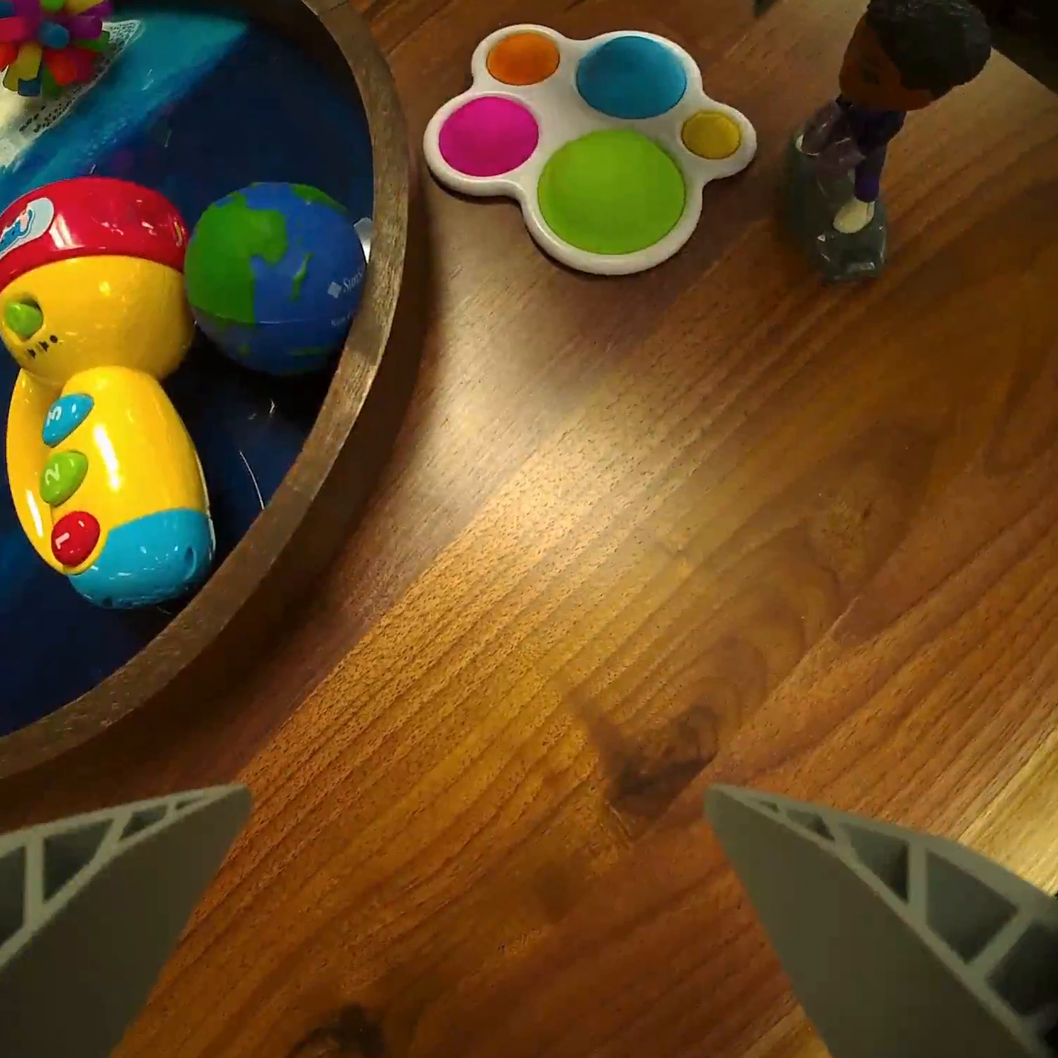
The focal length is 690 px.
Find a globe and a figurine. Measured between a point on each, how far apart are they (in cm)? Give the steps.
Globe: at (275, 275), depth ≈ 20.9 cm
Figurine: at (866, 128), depth ≈ 21.2 cm
Difference in the image plane ≈ 21.1 cm
Depth difference = 21.2 − 20.9 = 0.3 cm
Distance = √(difference in the image plane² + depth difference²) = √(21.1² + 0.3²) = 21.1 cm
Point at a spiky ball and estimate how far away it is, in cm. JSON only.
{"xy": [36, 25], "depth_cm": 26.1}
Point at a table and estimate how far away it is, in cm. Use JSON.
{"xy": [650, 591], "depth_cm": 25.5}
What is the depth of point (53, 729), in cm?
22.9
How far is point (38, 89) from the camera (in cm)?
28.9
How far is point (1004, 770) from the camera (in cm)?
23.1
